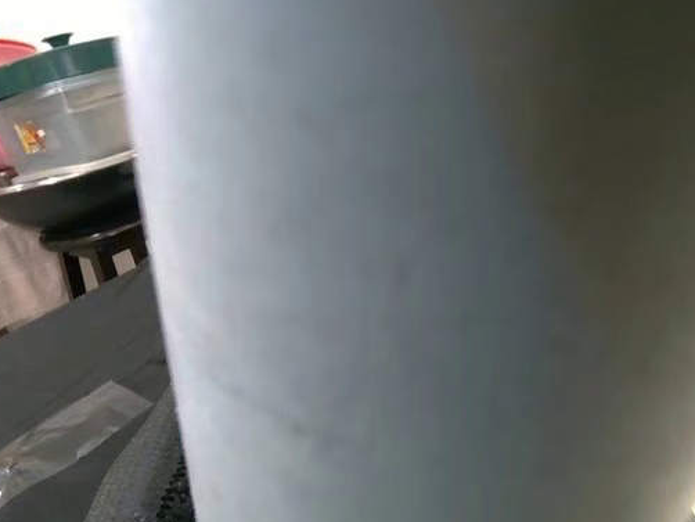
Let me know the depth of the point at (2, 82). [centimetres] 82.5 centimetres
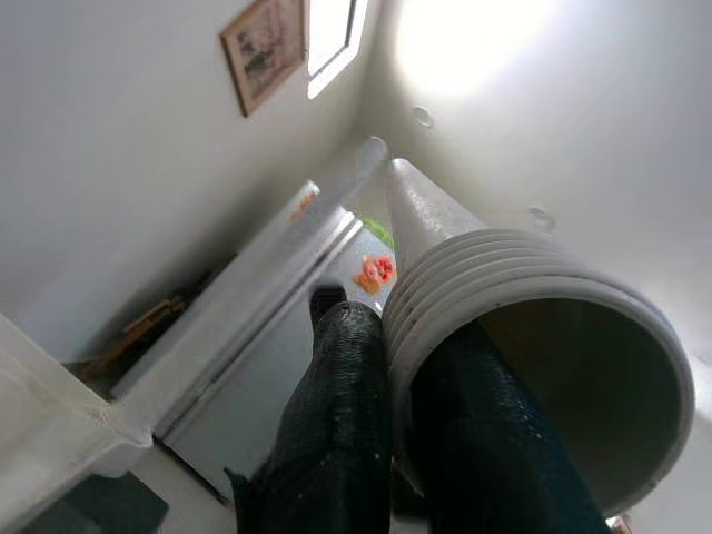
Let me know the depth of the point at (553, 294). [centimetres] 6.3 centimetres
